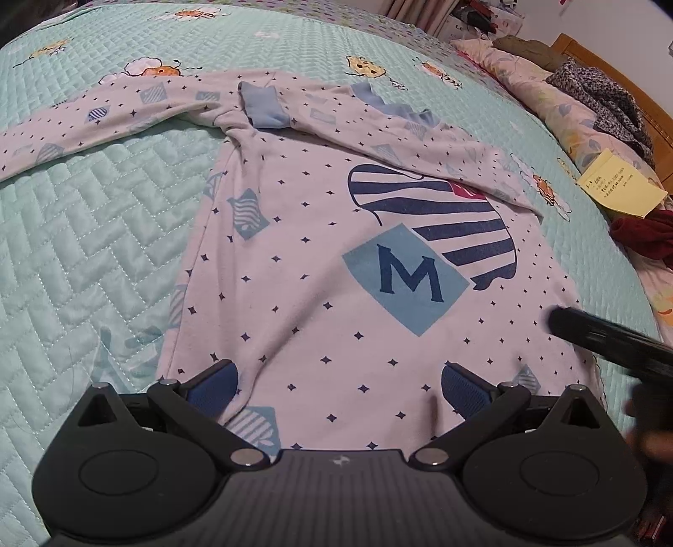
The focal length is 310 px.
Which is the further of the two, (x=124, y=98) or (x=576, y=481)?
(x=124, y=98)

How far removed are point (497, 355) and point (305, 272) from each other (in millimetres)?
138

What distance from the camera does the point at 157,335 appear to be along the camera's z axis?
0.128 metres

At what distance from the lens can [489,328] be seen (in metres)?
0.200

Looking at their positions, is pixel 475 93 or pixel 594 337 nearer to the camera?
pixel 594 337

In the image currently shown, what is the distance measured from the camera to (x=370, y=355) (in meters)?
0.159

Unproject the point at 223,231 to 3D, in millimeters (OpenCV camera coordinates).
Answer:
(-65, -33, 164)

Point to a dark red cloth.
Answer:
(644,236)

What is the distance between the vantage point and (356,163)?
23.6 cm

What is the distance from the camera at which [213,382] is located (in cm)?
10.9

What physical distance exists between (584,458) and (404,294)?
0.478ft

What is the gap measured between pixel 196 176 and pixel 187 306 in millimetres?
94

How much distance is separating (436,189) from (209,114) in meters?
0.200

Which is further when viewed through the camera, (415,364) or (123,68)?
(123,68)

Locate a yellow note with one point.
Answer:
(623, 185)

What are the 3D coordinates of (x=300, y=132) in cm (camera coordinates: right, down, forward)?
(-3.3, -13.1, 23.5)

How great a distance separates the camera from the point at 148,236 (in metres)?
0.149

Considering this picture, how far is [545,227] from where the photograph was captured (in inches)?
13.38

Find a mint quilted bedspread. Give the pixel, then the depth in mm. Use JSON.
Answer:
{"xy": [84, 236], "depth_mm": 133}

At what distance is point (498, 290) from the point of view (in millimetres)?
224
